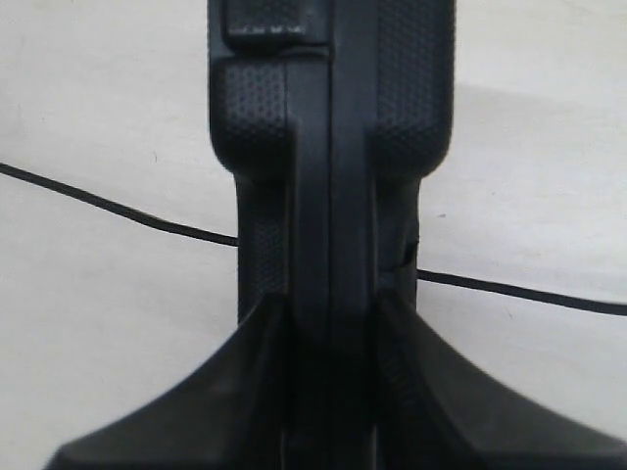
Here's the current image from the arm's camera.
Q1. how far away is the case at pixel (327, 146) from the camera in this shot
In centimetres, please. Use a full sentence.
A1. In this image, the depth of the case at pixel (327, 146) is roughly 10.9 centimeters.

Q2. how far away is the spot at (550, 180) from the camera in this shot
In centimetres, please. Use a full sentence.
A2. In this image, the depth of the spot at (550, 180) is roughly 30.9 centimeters.

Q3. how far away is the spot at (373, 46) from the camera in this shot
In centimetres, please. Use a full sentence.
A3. In this image, the depth of the spot at (373, 46) is roughly 10.9 centimeters.

